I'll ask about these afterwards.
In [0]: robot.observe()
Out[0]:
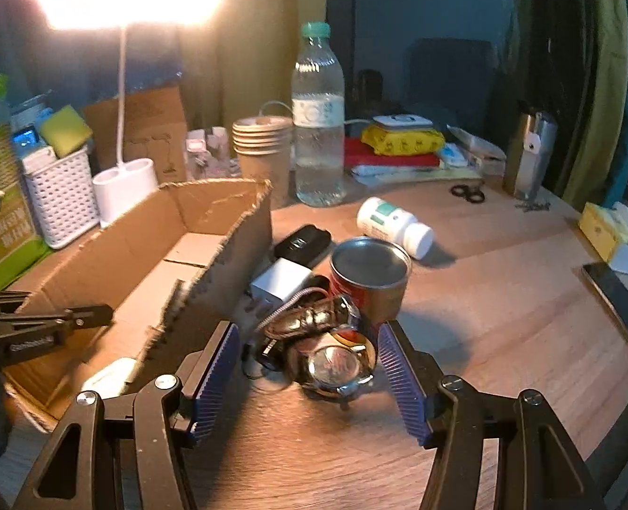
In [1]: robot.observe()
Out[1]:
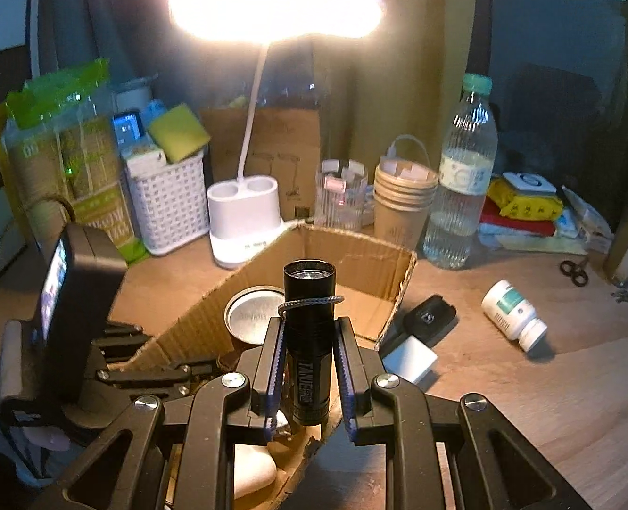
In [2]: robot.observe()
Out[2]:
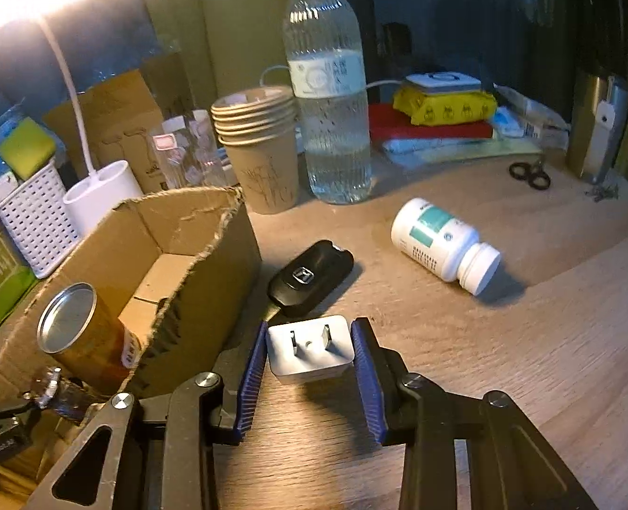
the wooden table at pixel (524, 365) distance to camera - 13.7 cm
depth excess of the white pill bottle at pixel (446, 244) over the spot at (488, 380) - 3.4 cm
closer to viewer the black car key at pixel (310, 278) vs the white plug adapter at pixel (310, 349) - the white plug adapter
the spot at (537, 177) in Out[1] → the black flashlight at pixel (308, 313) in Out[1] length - 48.4 cm
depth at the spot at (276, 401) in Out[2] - 14.9 cm
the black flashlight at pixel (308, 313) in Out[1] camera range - 10.6 cm
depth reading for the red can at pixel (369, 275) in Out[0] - 17.9 cm
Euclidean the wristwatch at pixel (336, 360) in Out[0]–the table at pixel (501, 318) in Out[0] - 16.1 cm
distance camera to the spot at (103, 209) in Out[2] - 25.1 cm
